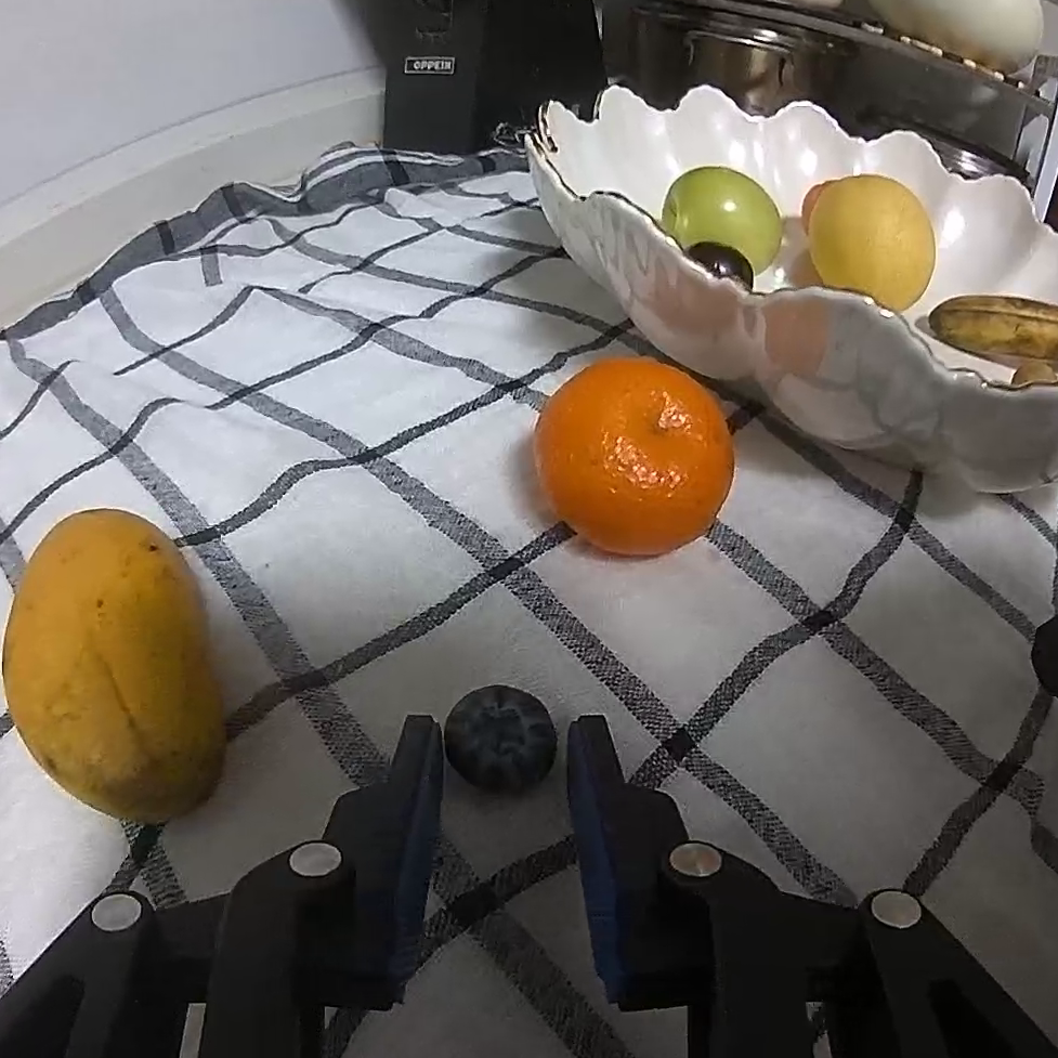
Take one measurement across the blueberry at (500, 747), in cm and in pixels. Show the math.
Real size ~ 2.1 cm
Edge pixels: (500, 684), (500, 794)
Size in pixels = 794 - 684 = 110 px
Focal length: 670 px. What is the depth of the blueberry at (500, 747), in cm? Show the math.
Distance from the camera = focal length * real size / size in pixels = 670 * 2.1 / 110 = 12.8 cm
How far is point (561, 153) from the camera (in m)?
0.215
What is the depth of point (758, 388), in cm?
16.7
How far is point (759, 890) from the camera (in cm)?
6.7
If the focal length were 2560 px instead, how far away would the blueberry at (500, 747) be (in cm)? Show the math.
Distance from the camera = focal length * real size / size in pixels = 2560 * 2.1 / 110 = 48.9 cm
